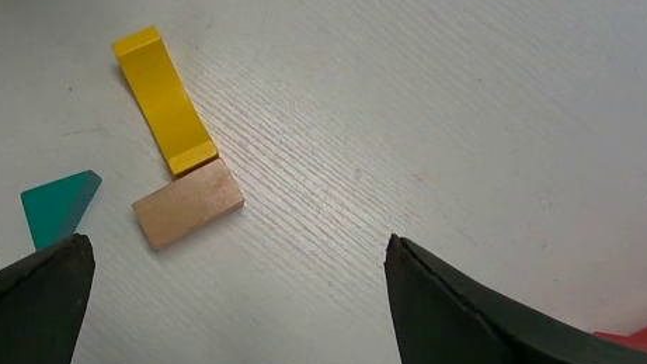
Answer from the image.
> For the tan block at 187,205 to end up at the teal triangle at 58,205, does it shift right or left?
Left
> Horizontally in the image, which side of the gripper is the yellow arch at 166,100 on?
Left
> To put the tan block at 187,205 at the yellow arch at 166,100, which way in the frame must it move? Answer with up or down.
Up
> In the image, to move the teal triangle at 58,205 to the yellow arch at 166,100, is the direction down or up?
Up
